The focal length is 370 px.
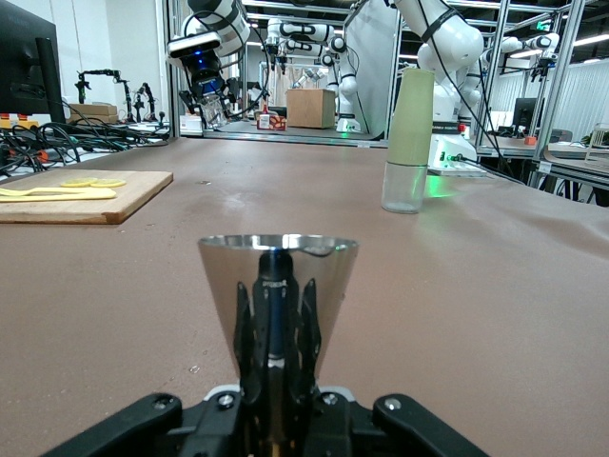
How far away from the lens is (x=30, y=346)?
24.8cm

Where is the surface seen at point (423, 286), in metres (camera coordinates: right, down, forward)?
(0.116, 0.053, 0.369)

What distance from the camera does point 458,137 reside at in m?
1.088

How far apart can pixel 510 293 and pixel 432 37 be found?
0.793 m

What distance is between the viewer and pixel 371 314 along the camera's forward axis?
31.3cm

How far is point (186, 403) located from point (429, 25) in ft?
3.281

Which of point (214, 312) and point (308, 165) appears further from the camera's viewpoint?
point (308, 165)

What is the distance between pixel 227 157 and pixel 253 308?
1.172m

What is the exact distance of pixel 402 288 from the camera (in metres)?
0.364

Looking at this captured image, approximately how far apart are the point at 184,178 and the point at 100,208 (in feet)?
1.102

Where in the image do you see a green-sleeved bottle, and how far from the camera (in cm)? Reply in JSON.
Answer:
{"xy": [410, 138], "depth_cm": 59.9}

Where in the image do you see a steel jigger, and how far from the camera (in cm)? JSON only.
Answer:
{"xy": [278, 276], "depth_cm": 9.7}

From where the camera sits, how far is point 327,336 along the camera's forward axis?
109 mm

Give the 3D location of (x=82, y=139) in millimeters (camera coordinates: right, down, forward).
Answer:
(-751, -311, 1215)

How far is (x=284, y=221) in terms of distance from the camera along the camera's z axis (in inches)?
21.90

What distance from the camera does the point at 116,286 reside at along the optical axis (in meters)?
0.335

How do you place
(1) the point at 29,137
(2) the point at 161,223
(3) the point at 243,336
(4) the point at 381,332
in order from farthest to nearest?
(1) the point at 29,137 → (2) the point at 161,223 → (4) the point at 381,332 → (3) the point at 243,336

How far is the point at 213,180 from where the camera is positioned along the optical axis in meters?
0.826

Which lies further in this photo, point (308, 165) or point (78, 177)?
point (308, 165)
